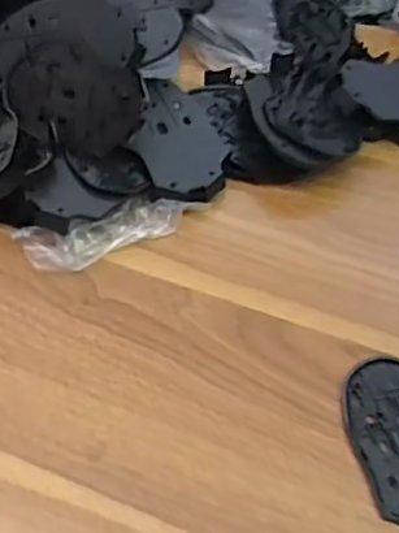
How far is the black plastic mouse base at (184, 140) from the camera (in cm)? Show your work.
Opposite edges: (170, 80), (170, 198)
Actual size ≈ 8.9 cm
Apparent size = 198 - 80 = 118 px
Focal length ≈ 760 px
Depth = focal length × actual size / apparent size = 760 × 8.9 / 118 = 57.3 cm
